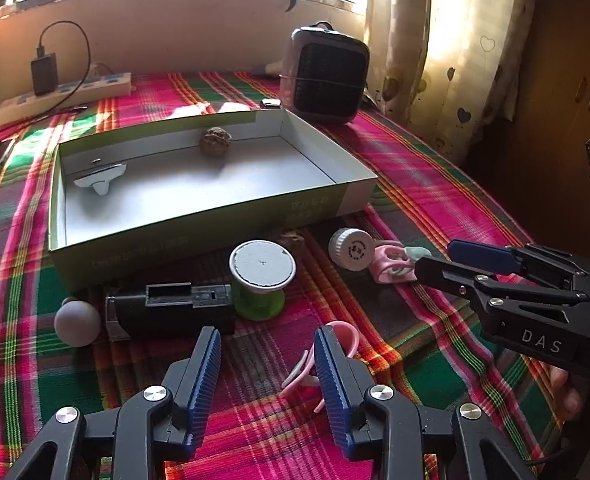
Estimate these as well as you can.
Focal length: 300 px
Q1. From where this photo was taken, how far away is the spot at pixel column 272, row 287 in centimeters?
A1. 14.4

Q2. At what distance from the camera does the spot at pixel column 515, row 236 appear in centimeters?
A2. 32.2

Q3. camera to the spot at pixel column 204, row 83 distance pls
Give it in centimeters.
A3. 48.5

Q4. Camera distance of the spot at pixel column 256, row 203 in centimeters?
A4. 18.5

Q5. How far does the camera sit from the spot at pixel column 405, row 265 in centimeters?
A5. 19.6

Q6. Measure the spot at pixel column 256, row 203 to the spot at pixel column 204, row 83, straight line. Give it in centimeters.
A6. 42.2

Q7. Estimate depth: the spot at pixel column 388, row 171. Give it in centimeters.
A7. 34.1

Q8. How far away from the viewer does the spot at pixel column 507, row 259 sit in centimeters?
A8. 17.3

